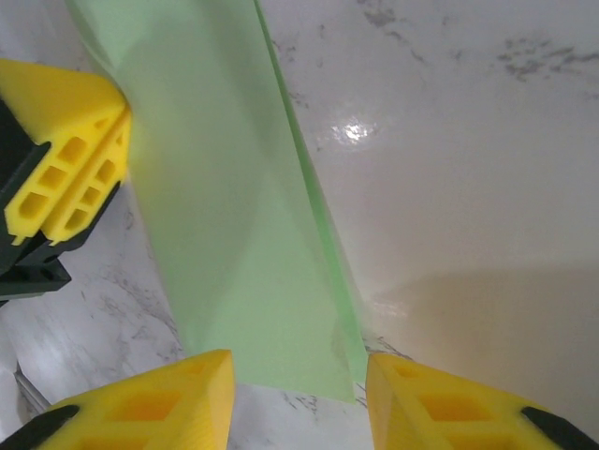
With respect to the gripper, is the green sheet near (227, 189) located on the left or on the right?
left
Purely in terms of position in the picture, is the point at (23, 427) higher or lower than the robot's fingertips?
lower
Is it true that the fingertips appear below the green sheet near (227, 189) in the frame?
yes
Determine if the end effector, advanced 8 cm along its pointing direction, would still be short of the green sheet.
no
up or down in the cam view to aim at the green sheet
up
